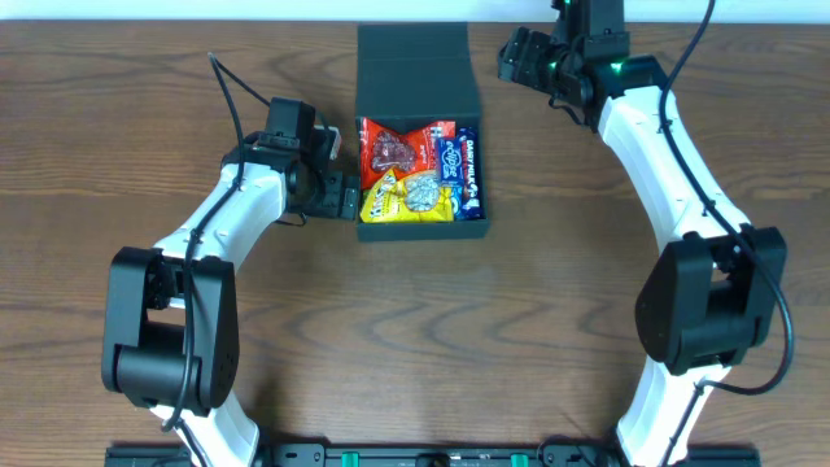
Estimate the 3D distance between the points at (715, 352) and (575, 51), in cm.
37.4
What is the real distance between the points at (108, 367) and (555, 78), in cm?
56.4
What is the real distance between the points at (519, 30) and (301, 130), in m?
0.302
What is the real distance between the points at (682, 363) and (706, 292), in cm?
7.7
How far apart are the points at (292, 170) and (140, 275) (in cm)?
23.6
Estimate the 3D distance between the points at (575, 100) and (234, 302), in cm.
39.8
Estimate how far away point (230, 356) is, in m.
0.507
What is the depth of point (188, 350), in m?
0.467
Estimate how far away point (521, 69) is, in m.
0.747
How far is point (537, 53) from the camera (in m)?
0.746
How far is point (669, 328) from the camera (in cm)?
49.1
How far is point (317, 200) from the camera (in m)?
0.807
